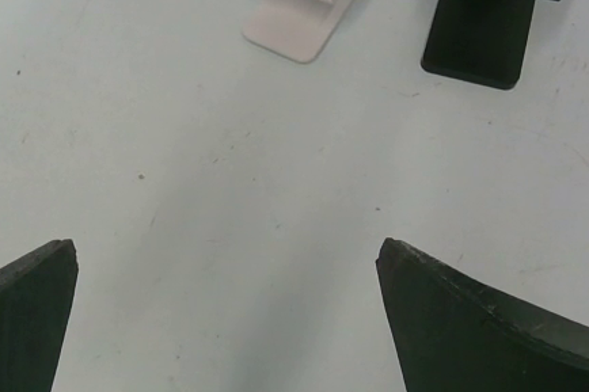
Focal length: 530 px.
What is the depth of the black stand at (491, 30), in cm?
38.5
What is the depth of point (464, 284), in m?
0.107
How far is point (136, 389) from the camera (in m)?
0.339
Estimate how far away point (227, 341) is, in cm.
34.4
